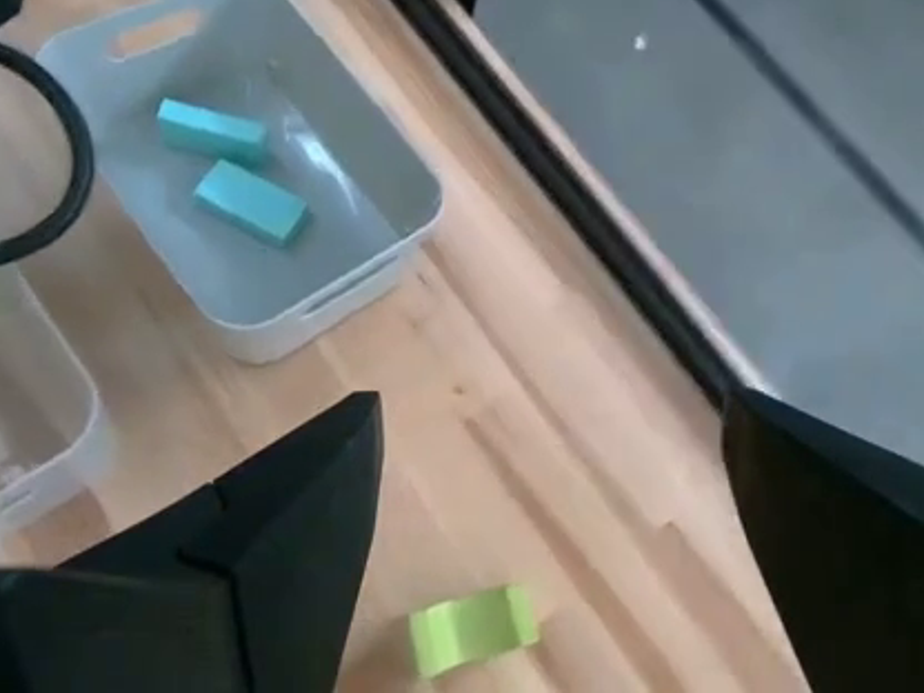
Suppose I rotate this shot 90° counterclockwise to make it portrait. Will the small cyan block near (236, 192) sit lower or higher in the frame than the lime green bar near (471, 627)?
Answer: lower
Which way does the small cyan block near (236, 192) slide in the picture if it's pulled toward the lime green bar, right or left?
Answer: right
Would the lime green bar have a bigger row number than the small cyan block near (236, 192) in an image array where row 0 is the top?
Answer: yes
